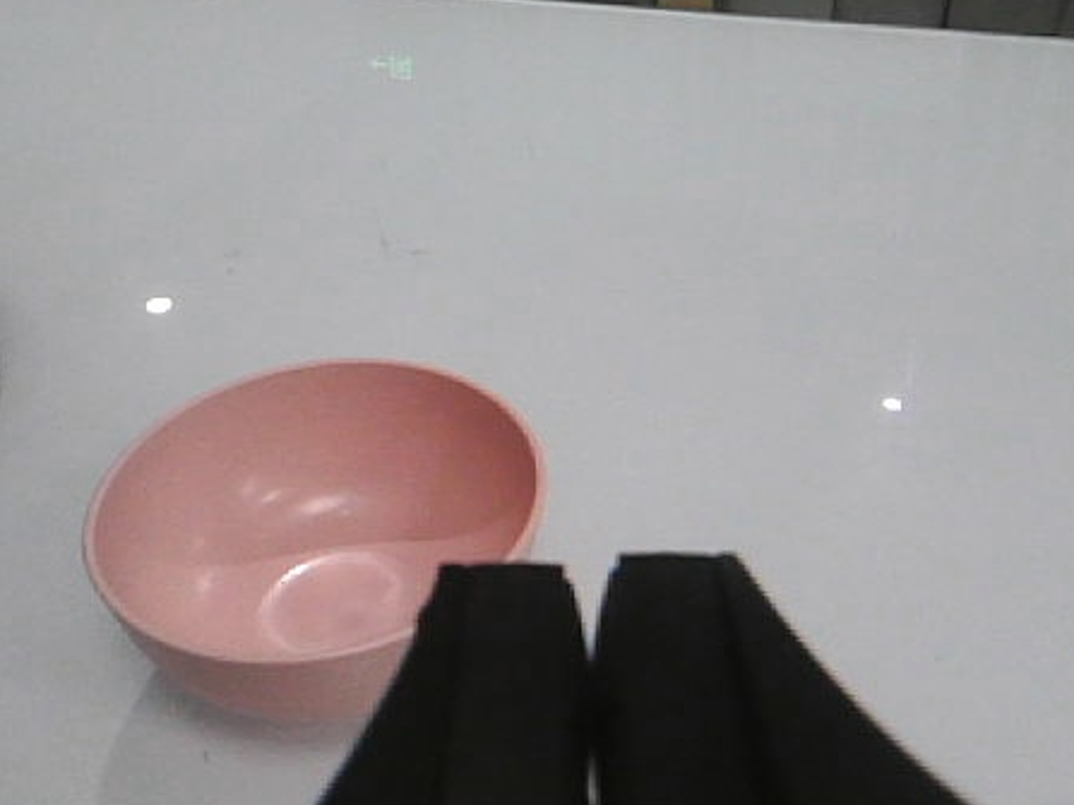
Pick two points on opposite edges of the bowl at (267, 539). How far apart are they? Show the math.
Physical size ≈ 13.4 cm
Edges: (160, 666), (454, 376)
Size in pixels = √((454 − 160)² + (666 − 376)²) = 413 px
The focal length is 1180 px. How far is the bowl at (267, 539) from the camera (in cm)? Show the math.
Depth = focal length × physical size ÷ size in pixels = 1180 × 13.4 ÷ 413 = 38.3 cm
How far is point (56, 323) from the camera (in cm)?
54.1
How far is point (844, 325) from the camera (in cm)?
53.6
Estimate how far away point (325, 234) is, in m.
0.613
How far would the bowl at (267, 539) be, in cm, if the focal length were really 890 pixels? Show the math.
Depth = focal length × physical size ÷ size in pixels = 890 × 13.4 ÷ 413 = 28.9 cm
